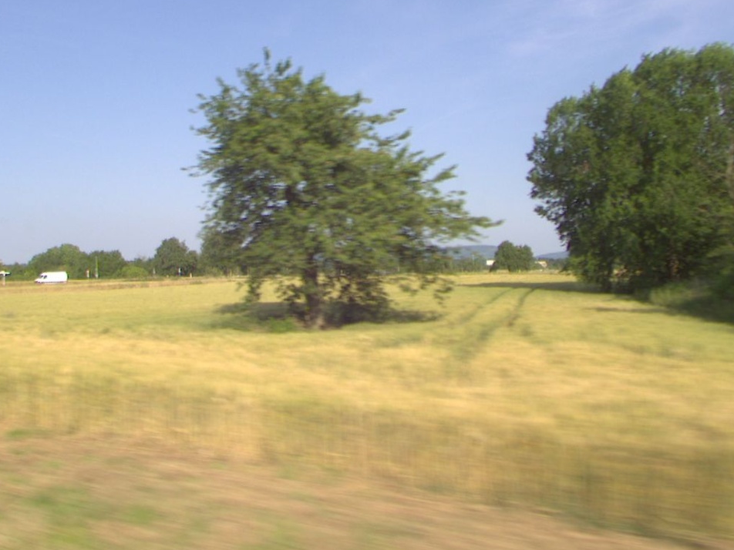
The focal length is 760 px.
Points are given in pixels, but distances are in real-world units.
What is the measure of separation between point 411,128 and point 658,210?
2604 cm

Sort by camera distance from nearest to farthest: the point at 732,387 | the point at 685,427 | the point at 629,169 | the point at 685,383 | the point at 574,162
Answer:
the point at 685,427
the point at 685,383
the point at 732,387
the point at 629,169
the point at 574,162

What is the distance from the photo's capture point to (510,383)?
9573 mm

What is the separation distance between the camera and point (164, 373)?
809 centimetres

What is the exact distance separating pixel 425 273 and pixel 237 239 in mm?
6947

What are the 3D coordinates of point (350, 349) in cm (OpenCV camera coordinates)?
(-35, 138, 1473)

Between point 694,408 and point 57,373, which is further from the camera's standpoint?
point 57,373

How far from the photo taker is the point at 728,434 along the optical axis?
6.38 metres

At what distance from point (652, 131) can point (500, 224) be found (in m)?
29.9

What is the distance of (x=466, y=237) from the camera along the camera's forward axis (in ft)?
81.1

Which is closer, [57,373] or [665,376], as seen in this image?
[57,373]

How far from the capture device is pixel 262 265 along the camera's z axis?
74.7 feet

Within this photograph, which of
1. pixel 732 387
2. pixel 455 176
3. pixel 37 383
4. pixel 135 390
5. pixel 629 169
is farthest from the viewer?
pixel 629 169

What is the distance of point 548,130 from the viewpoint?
5228 centimetres

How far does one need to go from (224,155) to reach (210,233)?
260 cm

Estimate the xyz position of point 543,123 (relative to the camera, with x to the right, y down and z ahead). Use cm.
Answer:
(1160, -975, 5259)

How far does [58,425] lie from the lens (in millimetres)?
8303

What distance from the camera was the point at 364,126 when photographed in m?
25.8

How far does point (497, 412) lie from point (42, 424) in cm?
508

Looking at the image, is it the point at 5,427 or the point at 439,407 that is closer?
the point at 439,407

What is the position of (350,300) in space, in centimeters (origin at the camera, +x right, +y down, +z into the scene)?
(-64, 86, 2705)

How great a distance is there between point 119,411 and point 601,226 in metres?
47.7

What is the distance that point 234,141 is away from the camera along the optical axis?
23900 mm
